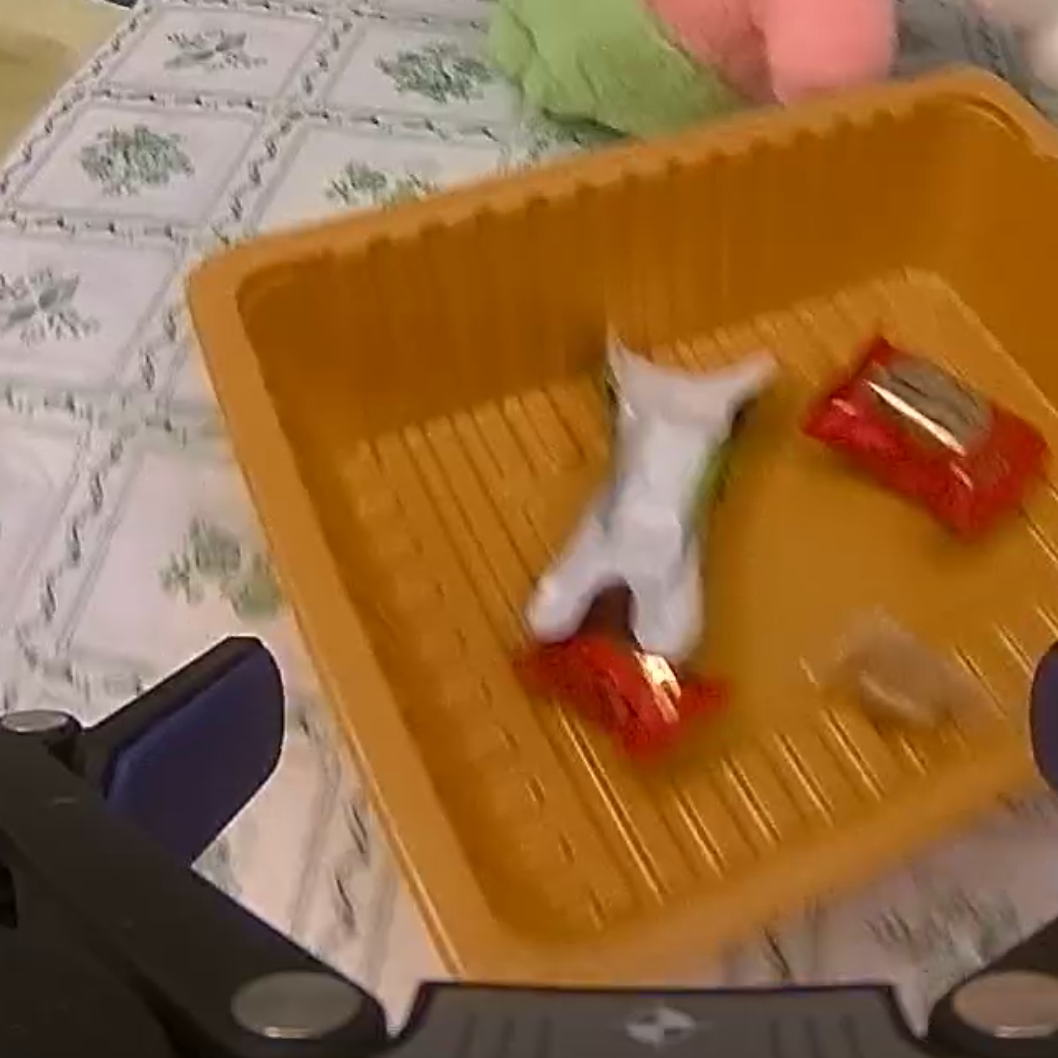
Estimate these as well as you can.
From the image, the width of the red snack pack at (941, 445) is estimated at 3.6 cm.
Along its longest axis, the red snack pack at (941, 445) measures 6.2 cm.
The Euclidean distance from the orange plastic tray at (402, 371) to the red snack pack at (941, 445) measures 15.4 cm.
The orange plastic tray at (402, 371) has a depth from the camera of 34.7 cm.
